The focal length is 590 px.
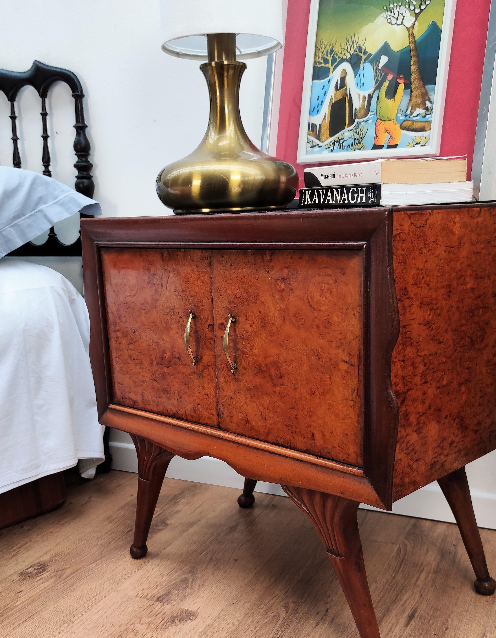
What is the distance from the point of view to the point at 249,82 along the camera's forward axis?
4.63ft

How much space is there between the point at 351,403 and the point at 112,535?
799mm

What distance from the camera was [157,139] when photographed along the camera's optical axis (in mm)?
1565

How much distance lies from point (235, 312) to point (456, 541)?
74 centimetres

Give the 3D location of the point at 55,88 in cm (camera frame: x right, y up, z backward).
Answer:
(-55, 65, -169)

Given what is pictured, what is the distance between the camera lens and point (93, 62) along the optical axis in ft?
5.31

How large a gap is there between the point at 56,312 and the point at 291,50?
2.59ft

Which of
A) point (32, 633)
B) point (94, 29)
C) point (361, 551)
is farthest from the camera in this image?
point (94, 29)

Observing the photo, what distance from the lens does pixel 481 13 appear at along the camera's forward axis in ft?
3.36

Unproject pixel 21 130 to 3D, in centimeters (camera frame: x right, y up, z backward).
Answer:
(-67, 56, -177)

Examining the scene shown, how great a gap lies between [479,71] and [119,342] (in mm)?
809

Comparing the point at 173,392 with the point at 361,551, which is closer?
the point at 361,551

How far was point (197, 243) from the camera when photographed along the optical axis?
950 millimetres

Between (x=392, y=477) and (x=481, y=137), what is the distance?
0.62m

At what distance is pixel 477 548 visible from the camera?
41.6 inches

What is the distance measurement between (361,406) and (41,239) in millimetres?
1245

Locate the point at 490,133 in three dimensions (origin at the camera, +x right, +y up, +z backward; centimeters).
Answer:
(43, 32, -103)

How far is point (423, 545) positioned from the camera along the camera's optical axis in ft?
4.06

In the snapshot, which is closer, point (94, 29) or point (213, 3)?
point (213, 3)

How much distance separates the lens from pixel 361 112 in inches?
45.1

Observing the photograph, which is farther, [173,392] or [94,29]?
[94,29]

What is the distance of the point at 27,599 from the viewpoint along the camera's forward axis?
3.71ft

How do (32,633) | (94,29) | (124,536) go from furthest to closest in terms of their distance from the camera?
1. (94,29)
2. (124,536)
3. (32,633)
